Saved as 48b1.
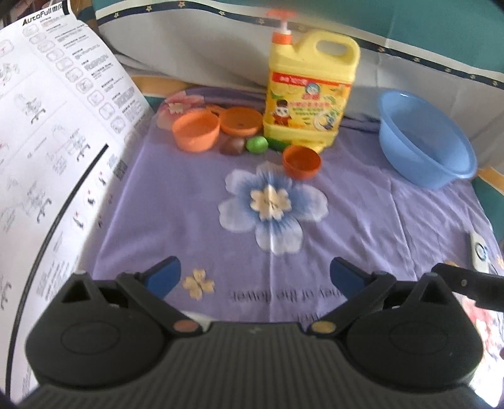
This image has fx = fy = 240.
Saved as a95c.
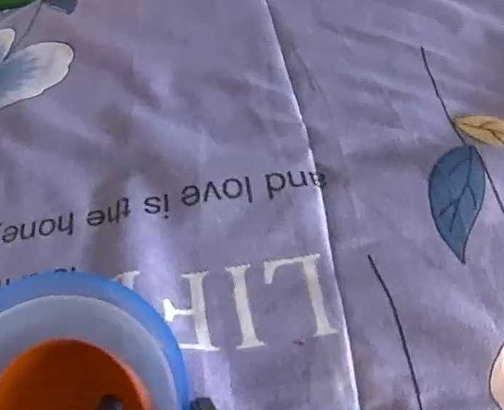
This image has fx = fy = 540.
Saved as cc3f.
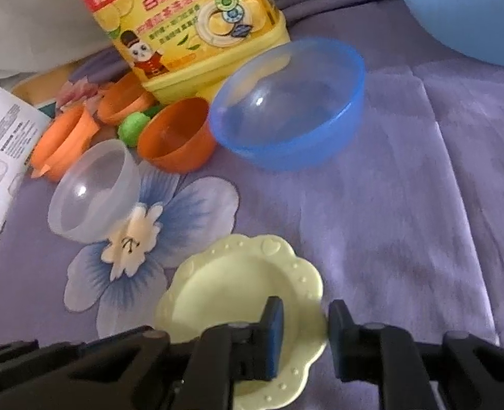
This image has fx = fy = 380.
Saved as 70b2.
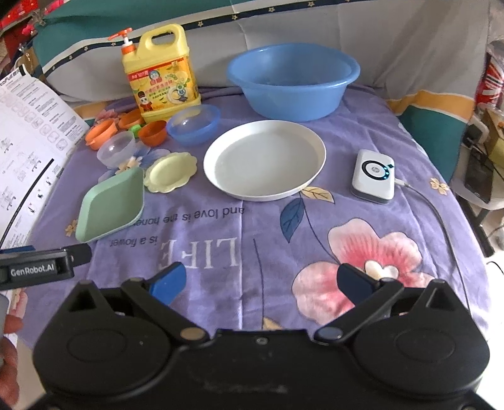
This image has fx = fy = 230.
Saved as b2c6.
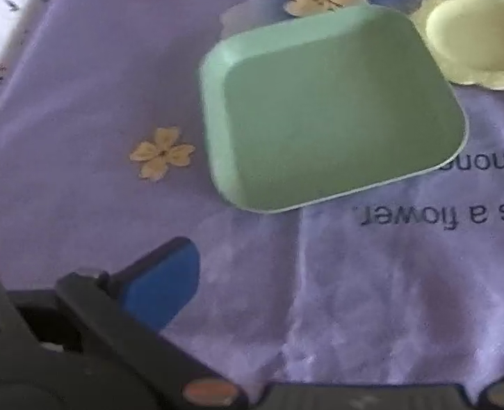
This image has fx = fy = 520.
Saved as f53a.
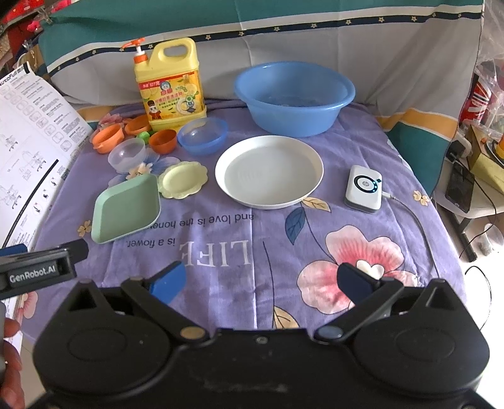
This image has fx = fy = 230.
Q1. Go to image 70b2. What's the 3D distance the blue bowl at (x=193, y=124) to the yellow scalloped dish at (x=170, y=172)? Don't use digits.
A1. Five inches

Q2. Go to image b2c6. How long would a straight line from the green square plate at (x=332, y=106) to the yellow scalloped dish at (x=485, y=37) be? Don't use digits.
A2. Five inches

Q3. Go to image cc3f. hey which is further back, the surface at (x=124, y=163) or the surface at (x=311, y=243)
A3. The surface at (x=124, y=163)

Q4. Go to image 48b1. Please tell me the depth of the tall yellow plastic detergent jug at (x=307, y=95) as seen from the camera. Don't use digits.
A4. Fourteen inches

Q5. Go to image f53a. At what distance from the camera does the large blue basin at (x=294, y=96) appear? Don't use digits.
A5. Twenty-three inches

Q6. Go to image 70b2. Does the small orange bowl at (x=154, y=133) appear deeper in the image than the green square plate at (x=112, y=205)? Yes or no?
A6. Yes

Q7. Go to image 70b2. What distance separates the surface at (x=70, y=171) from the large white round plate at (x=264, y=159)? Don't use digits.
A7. Nineteen inches

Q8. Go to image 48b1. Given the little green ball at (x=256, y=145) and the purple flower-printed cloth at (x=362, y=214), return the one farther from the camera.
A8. The little green ball

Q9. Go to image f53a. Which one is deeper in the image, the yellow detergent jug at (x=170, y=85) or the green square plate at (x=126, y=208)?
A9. The yellow detergent jug

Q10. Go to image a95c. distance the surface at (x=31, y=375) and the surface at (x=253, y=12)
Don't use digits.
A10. Eleven inches

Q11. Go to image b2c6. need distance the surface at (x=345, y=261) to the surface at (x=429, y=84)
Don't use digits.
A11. Five inches

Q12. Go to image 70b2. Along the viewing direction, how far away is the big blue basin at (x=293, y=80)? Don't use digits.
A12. Twenty-one inches

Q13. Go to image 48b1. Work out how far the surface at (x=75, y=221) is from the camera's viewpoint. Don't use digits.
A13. Twelve inches

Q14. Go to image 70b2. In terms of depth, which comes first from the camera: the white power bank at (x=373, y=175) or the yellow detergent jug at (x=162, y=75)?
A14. The white power bank

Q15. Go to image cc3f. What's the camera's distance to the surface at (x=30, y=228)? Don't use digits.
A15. Fifteen inches

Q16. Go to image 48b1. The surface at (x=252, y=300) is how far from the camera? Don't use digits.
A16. Ten inches

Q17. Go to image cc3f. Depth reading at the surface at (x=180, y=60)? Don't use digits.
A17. Twelve inches

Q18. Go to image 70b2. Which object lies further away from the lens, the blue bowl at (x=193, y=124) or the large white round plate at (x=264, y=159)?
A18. The blue bowl

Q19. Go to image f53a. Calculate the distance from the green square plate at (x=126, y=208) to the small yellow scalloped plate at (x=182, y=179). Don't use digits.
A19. Five inches

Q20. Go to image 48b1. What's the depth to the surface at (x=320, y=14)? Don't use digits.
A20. Fourteen inches

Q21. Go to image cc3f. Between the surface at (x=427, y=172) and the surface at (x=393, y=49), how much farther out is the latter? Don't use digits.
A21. Three inches

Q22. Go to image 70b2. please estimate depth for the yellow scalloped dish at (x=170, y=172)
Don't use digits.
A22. Fifteen inches

